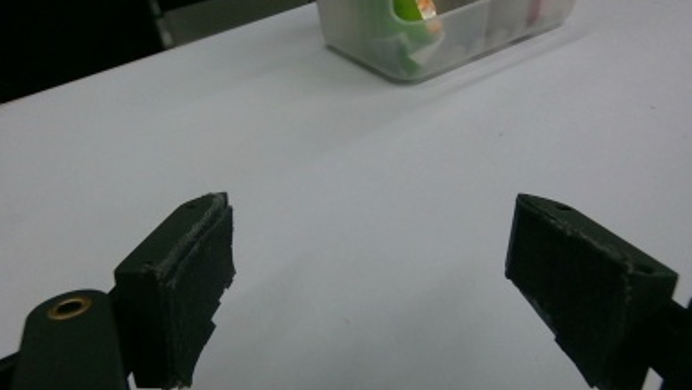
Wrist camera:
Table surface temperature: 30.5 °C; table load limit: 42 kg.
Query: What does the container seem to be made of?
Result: Translucent plastic.
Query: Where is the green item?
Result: The green item is in the translucent container.
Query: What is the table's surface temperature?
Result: 30.5 °C
Query: What depth would a depth sensor at the camera report for the surface at column 336, row 307? No need to be exact.
Result: 7 inches
Query: Can you see whether the surface at column 109, row 97 or the surface at column 476, row 218 is farther from the camera?
Result: the surface at column 109, row 97
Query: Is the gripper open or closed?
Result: The gripper is open.
Query: From where the camera sits, does the surface at column 600, row 220 lie nearer than the surface at column 244, row 178?
Result: yes
Query: How far away from the viewer does the bin at column 458, row 24 sit? No need to be exact.
Result: 11 inches
